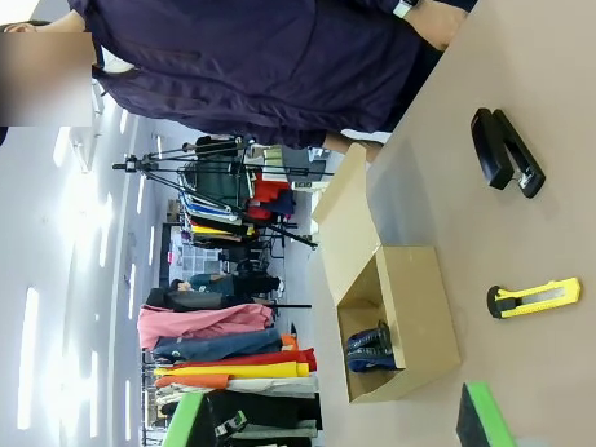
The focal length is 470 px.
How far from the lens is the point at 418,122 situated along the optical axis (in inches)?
28.64

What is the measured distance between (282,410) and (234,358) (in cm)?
34.5

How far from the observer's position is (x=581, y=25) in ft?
1.215

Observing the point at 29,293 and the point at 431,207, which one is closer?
the point at 431,207

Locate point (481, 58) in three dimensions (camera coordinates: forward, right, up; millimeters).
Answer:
(546, 231, 216)

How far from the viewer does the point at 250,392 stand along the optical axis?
2125mm

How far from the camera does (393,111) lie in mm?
893

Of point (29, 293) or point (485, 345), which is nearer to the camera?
point (485, 345)

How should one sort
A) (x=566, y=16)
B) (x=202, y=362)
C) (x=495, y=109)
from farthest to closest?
(x=202, y=362), (x=495, y=109), (x=566, y=16)

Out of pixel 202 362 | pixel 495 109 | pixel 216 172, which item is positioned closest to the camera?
pixel 495 109

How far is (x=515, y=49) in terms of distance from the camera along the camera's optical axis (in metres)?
0.479

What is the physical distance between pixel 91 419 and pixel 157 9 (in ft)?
17.688

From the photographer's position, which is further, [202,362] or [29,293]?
[29,293]

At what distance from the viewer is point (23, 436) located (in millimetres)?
2881

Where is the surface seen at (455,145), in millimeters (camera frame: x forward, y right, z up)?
(613, 215, 110)

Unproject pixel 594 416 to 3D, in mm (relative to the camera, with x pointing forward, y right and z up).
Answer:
(335, 265, -170)

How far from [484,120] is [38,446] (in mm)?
4026

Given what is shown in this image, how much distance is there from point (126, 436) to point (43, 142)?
14.688 feet

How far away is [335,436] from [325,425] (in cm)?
8.5

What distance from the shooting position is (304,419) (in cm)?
218.0

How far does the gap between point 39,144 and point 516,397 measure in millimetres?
4122

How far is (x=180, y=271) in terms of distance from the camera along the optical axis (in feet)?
21.680

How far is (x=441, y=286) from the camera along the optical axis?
2.059 feet
